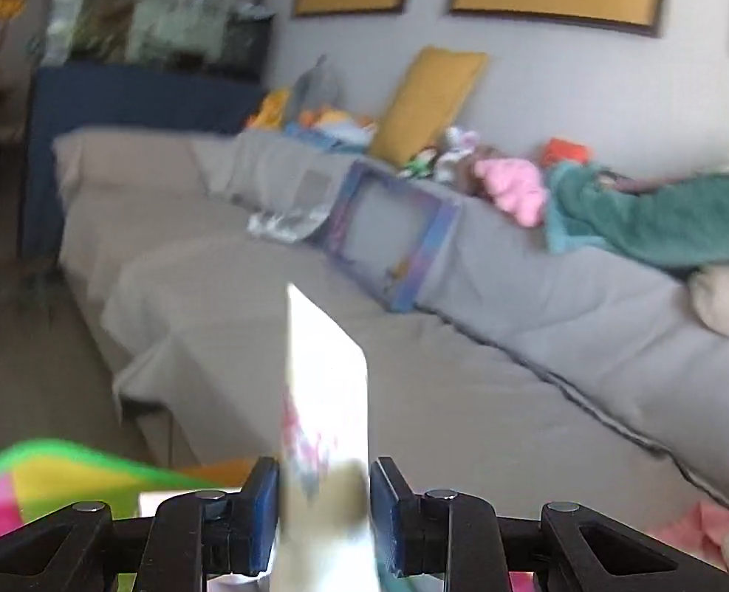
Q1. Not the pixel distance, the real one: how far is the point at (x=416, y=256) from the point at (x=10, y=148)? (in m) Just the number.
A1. 3.33

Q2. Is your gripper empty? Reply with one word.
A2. No

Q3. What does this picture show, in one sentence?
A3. It shows a gripper holding a thin white printed item in a living room, with a grey-covered sofa topped with toys and a cushion behind it.

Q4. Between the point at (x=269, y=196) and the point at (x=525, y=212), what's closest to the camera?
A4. point at (x=525, y=212)

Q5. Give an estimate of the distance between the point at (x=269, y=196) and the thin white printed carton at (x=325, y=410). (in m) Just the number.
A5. 1.75

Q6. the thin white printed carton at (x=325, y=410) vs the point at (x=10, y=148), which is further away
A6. point at (x=10, y=148)

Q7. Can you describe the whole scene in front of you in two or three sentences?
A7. My gripper is holding a thin white item with a pinkish print in front of a long sofa with a grey cover. Soft toys, a yellow cushion and a green cloth lie along the sofa's backrest, and a flat box with a blue and purple border leans against it. Framed pictures hang on the pale wall behind, and something brightly coloured is partly visible below the gripper.

